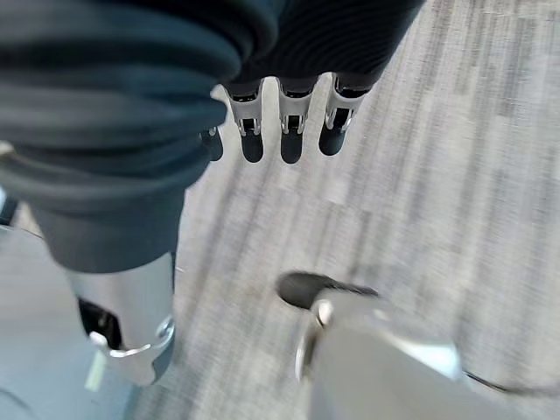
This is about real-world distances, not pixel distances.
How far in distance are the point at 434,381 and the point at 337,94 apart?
0.149 m

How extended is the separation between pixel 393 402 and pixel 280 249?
1.402ft

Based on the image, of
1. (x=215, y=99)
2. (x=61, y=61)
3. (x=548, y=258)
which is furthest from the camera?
(x=548, y=258)

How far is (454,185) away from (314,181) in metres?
0.261

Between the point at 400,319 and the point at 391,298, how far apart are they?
13.09 inches

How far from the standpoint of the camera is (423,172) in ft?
1.753

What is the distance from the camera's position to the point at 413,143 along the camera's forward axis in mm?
546

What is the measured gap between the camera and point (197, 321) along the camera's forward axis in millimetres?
556

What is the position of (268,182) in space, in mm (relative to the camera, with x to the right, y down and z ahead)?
(5, -85, 580)

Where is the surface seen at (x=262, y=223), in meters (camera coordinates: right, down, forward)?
(-0.006, 0.002, 0.567)

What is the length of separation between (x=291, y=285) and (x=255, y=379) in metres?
0.189

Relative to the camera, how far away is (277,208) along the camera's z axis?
22.32 inches

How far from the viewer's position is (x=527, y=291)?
0.473 m

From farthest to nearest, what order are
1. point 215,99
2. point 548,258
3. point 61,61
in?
point 548,258
point 215,99
point 61,61

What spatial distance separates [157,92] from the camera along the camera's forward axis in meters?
0.048

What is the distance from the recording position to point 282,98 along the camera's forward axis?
0.472ft

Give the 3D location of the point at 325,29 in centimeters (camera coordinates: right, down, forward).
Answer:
(1.6, -5.1, 7.3)

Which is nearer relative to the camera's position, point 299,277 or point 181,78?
point 181,78

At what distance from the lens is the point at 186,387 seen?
21.11 inches

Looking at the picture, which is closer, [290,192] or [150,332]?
[150,332]

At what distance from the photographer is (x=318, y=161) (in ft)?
1.869

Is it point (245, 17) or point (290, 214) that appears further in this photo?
point (290, 214)

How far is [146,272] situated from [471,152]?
639 mm
